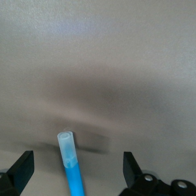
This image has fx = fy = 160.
Question: The distance from the gripper fingertips to the blue marker near (71, 165) is what in inches? Leave out the unit.
Answer: 0.6

